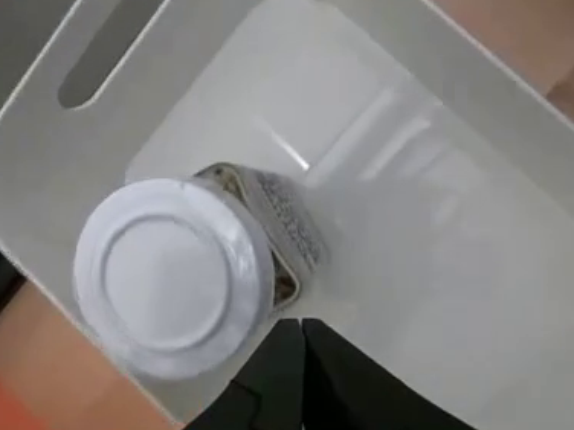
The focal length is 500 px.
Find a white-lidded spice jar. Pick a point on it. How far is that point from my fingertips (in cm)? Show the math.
Where the fingertips would meet: at (297, 349), depth ≈ 11.0 cm
White-lidded spice jar: at (202, 252), depth ≈ 10.3 cm
Forward = object depth - fingertip depth = 10.3 - 11.0 = -0.7 cm
Right of the fingertips ≈ -2.0 cm
Down from the fingertips ≈ -2.1 cm
Straight-line distance = √(forward² + right² + down²) = √((-0.7)² + (-2.0)² + (-2.1)²) = 3.0 cm
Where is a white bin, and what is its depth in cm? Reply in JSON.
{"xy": [524, 282], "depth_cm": 18.9}
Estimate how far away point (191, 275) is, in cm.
10.4
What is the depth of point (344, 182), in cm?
19.9
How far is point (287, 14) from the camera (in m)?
0.196
